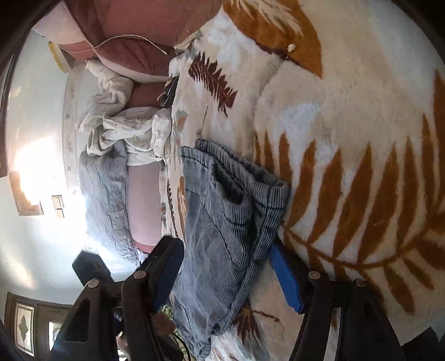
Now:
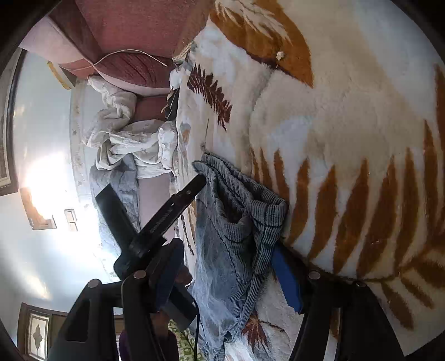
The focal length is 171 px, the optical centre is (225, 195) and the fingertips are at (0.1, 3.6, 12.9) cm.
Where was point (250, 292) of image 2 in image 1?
[246, 280]
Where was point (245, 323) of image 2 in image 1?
[236, 314]
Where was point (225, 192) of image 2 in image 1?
[224, 176]
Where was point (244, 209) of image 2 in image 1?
[244, 192]
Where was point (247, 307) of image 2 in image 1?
[240, 296]
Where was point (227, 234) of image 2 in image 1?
[231, 216]
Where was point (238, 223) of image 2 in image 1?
[242, 204]
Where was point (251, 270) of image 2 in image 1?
[249, 255]
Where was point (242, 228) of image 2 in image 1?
[247, 209]
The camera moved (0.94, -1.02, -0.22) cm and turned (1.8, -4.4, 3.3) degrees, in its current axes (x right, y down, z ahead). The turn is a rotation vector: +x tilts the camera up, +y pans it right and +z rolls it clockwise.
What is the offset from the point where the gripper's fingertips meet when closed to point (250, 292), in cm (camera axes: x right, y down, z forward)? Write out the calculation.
In image 1: (246, 280)
Lens distortion: too large to triangulate
Depth by eye ~ 13.2 cm
Right of the camera ~ 2.2 cm
Down from the camera ~ 8.5 cm
From the fingertips = (right, down, depth) - fingertips = (2.2, 8.5, 13.2) - (0.1, 3.6, 12.9) = (2.1, 4.9, 0.3) cm
If I closed now, would that point be between the fingertips? no
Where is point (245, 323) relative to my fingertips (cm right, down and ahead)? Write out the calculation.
In image 1: (236, 314)
Lens distortion: too large to triangulate
Depth by eye ~ 16.4 cm
Right of the camera ~ 2.4 cm
Down from the camera ~ 15.6 cm
From the fingertips = (right, down, depth) - fingertips = (2.4, 15.6, 16.4) - (0.1, 3.6, 12.9) = (2.3, 12.0, 3.5) cm
If I closed now, would that point be between the fingertips? no
